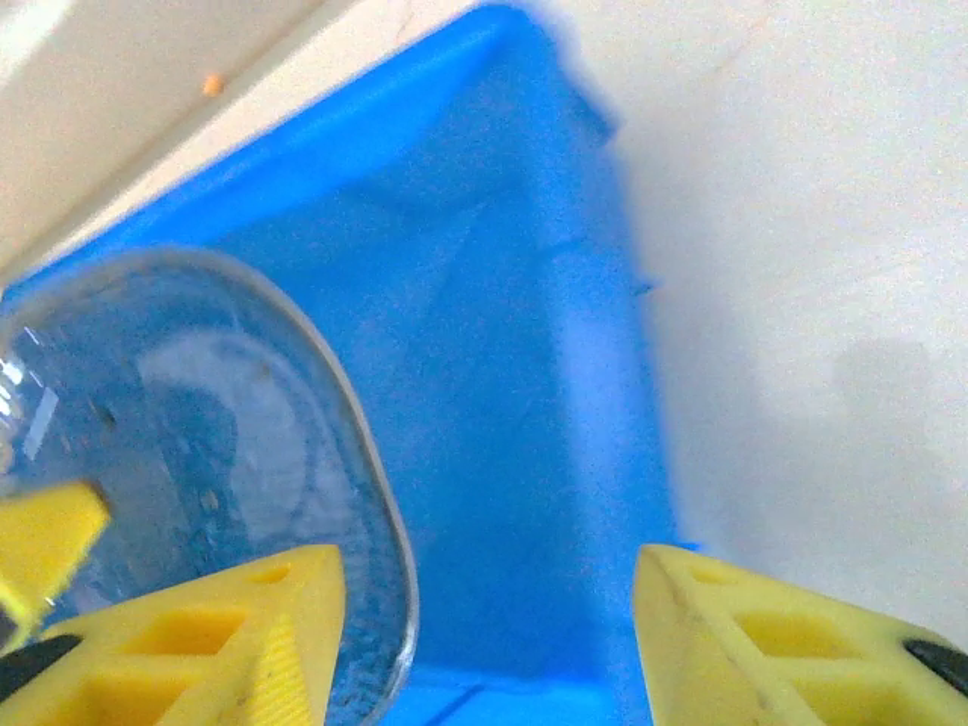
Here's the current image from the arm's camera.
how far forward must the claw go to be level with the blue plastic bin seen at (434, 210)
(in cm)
The blue plastic bin seen at (434, 210): 21.3 centimetres.

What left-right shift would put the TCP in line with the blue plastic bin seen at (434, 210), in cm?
Approximately 2.5 centimetres left.

